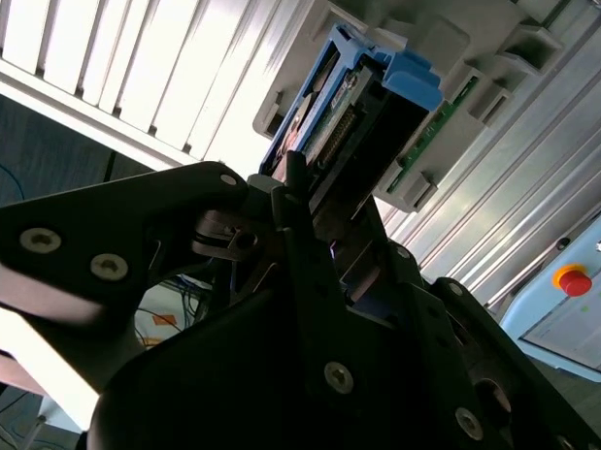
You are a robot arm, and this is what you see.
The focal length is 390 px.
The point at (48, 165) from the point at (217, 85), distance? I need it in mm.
1224
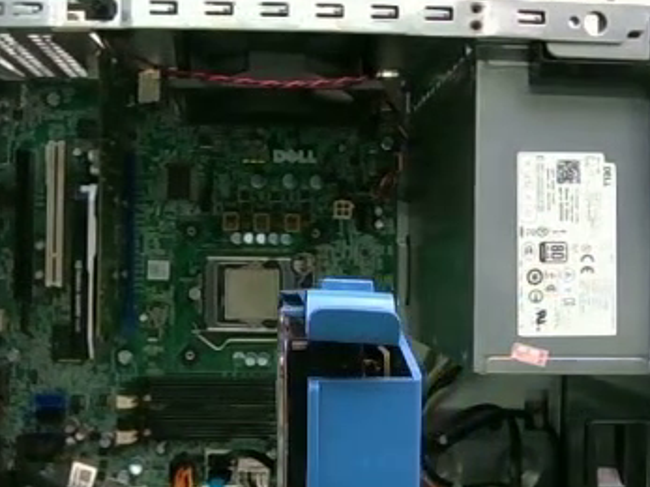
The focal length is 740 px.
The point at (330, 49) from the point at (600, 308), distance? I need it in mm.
157
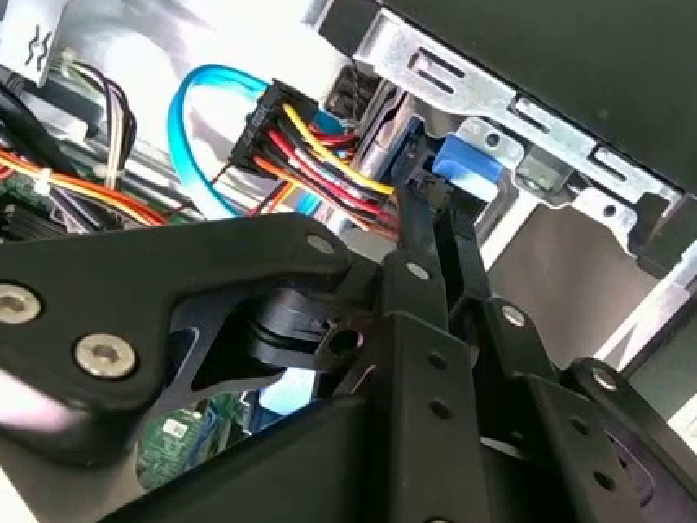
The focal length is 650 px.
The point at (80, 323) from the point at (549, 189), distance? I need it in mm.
121
